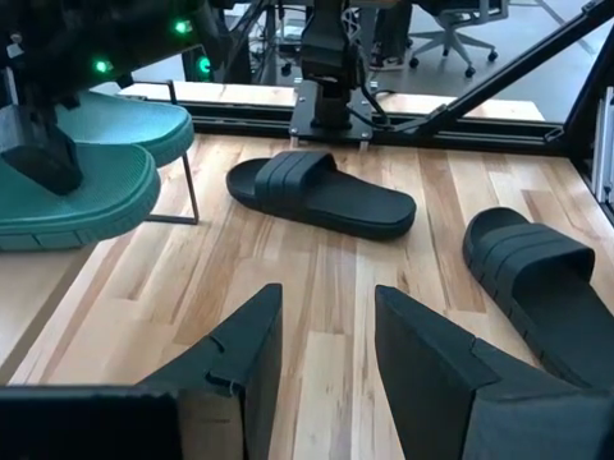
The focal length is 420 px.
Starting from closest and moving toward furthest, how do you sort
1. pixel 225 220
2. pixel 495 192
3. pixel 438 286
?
pixel 438 286 → pixel 225 220 → pixel 495 192

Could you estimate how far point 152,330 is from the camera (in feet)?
1.330

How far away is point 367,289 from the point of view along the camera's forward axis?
1.472 ft

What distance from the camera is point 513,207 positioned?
1.819ft

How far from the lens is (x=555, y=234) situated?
1.414 ft

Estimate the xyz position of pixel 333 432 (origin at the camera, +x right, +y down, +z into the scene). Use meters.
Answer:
(0.021, 0.166, 0.338)

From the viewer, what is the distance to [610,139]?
1.902ft

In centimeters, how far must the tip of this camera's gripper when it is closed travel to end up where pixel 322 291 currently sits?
33.8

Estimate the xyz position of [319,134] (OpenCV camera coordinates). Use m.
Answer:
(0.018, -0.147, 0.643)

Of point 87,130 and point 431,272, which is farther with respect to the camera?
point 431,272

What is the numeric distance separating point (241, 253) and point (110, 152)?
0.216 meters

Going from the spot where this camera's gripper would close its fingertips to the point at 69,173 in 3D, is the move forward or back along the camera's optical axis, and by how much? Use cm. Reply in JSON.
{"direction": "forward", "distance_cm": 15.4}

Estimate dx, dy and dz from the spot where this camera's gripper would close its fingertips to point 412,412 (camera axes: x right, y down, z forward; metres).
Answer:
(0.013, 0.015, -0.031)

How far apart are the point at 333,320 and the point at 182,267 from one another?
18.2 centimetres

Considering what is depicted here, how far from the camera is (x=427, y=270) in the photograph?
1.544 feet

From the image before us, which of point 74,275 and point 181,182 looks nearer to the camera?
point 74,275

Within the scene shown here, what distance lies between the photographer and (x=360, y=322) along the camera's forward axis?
1.370ft

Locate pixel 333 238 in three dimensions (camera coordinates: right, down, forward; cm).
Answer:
(3.1, 1.0, 50.5)

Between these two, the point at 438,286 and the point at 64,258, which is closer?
the point at 64,258

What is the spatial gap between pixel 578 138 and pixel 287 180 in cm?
45.0

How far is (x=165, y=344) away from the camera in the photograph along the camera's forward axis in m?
0.395

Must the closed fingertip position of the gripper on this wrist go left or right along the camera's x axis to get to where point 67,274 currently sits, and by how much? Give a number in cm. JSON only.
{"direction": "left", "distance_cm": 16.5}

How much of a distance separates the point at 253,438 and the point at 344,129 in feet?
2.013

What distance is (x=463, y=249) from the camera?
1.587ft

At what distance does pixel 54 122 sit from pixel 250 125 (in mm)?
420

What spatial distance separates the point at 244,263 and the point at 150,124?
0.189 meters

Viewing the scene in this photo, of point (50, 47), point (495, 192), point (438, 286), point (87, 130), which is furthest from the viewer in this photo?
point (495, 192)
